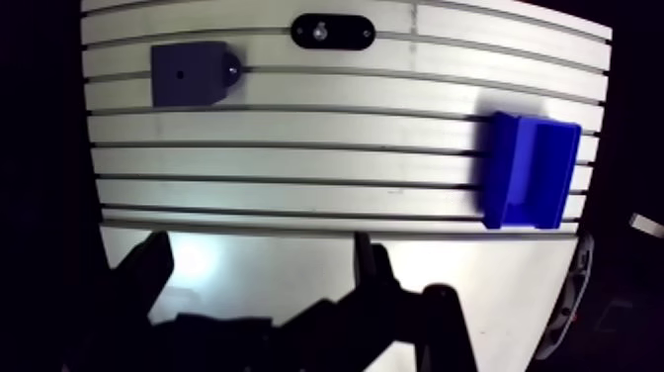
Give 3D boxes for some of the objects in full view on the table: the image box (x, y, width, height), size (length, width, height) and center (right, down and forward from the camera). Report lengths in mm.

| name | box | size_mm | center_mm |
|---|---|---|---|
| blue plastic bin | [481, 113, 100, 116] | [158, 115, 72] | [271, -18, 476] |

